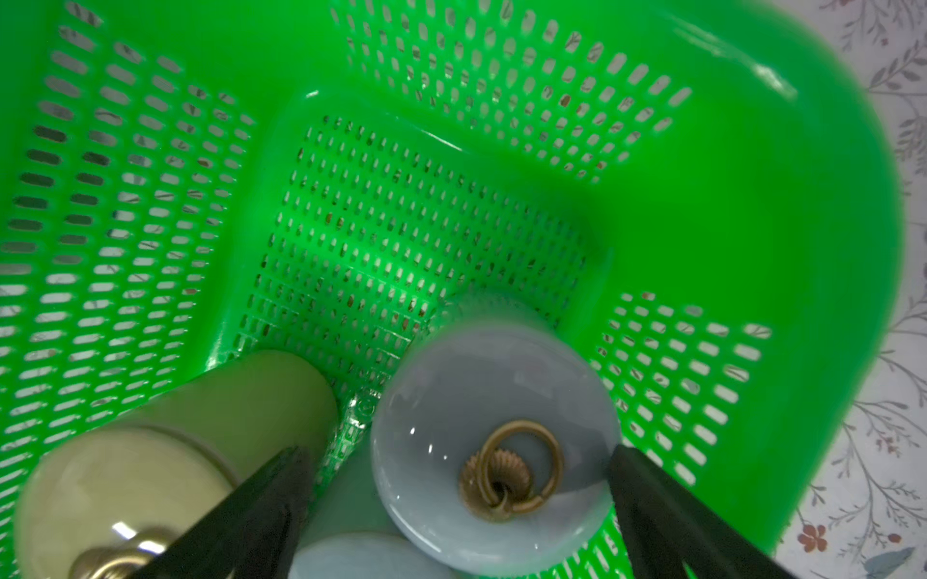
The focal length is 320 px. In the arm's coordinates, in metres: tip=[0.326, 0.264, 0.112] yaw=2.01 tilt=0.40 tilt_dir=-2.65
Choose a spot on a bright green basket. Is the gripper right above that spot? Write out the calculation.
Bright green basket: at (278, 170)
Going straight down, the gripper lands at: (461, 468)
Offset right in the picture ≈ -0.105 m
Offset up in the picture ≈ 0.103 m
Picture right, in the arm's axes = (cos(yaw), sin(yaw)) = (cos(2.01), sin(2.01)) = (-0.425, 0.905)
Picture up, in the arm's axes = (-sin(yaw), cos(yaw)) = (-0.905, -0.425)
Move = offset right × picture right + offset up × picture up = -0.105 × (-0.425, 0.905) + 0.103 × (-0.905, -0.425) = (-0.049, -0.139) m
Goal = tip + move = (0.326, 0.264) + (-0.049, -0.139) = (0.277, 0.125) m
Length of the move = √((-0.049)² + (-0.139)²) = 0.147 m
Lined up (within 0.02 m)? 0.147 ≥ 0.02, so no
